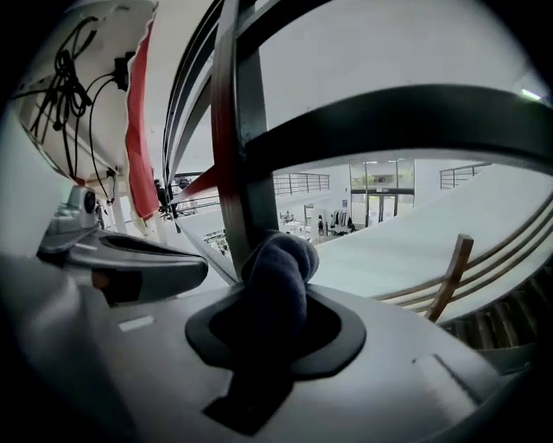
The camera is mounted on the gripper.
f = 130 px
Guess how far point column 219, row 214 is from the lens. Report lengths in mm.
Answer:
Roughly 2678 millimeters
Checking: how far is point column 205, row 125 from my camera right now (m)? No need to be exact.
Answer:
Roughly 2.50 meters
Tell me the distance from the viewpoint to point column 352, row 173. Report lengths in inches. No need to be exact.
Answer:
Roughly 259 inches
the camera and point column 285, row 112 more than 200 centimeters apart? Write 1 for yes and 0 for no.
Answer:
1
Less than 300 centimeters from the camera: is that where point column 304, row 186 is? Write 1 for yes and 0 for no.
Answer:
0
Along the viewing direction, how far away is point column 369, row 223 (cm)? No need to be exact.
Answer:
Roughly 655 centimeters
